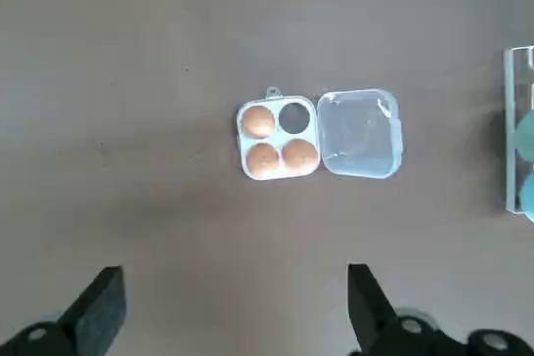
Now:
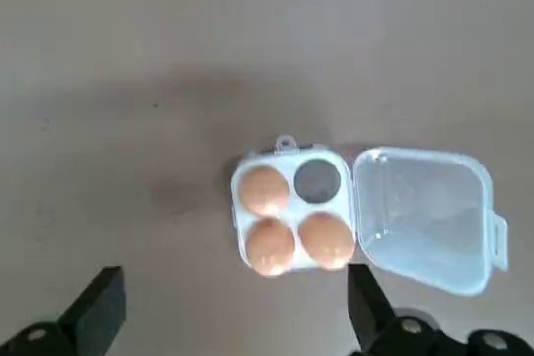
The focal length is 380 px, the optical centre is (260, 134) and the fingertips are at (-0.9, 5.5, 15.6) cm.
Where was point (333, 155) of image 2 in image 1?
[305, 99]
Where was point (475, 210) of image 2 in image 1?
[388, 122]
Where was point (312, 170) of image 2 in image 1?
[291, 110]
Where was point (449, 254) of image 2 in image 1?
[374, 156]
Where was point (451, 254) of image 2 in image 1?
[375, 155]
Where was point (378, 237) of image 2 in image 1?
[335, 155]
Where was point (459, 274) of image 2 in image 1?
[379, 166]
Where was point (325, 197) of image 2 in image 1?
[299, 129]
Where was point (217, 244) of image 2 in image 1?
[227, 167]
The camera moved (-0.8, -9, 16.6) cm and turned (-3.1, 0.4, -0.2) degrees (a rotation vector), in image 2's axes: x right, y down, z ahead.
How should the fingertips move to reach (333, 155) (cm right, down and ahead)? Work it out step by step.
Match in image 1: (305, 99)
Lens distortion: small
Corrected for the turn = (305, 99) rotated by (3.1, -0.4, 0.2) degrees = (303, 78)
Shift in y = 78 - 155 = -77 px
Pixels from centre = 78 - 134 = -56 px
Depth = (focal length · move down - pixels from centre · move ahead) / shift = (380 · (-9) - (-56) · 16.6) / (-77) = (-3420 - (-929.6)) / (-77) = -2490.4 / (-77) = 32.3 cm
Right of the camera = (x - centre x) · depth / focal length = (333 - 260) · 32.3 / 380 = 6.2 cm
Down from the camera = (y - centre y) · depth / focal length = (155 - 134) · 32.3 / 380 = 1.8 cm
From the fingertips = (right, down, depth) - fingertips = (6.2, 1.8, 32.3) - (-0.9, 5.5, 15.6) = (7.1, -3.7, 16.7) cm
Between the fingers? no
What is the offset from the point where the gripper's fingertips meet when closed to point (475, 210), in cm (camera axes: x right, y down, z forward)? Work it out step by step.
Match in image 1: (388, 122)
Lens distortion: small
Corrected for the turn = (388, 122) rotated by (3.1, -0.4, 0.2) degrees = (386, 102)
Shift in y = 102 - 210 = -108 px
Pixels from centre = 102 - 134 = -32 px
Depth = (focal length · move down - pixels from centre · move ahead) / shift = (380 · (-9) - (-32) · 16.6) / (-108) = (-3420 - (-531.2)) / (-108) = -2888.8 / (-108) = 26.7 cm
Right of the camera = (x - centre x) · depth / focal length = (475 - 260) · 26.7 / 380 = 15.1 cm
Down from the camera = (y - centre y) · depth / focal length = (210 - 134) · 26.7 / 380 = 5.3 cm
From the fingertips = (right, down, depth) - fingertips = (15.1, 5.3, 26.7) - (-0.9, 5.5, 15.6) = (16.0, -0.2, 11.1) cm
Between the fingers? no
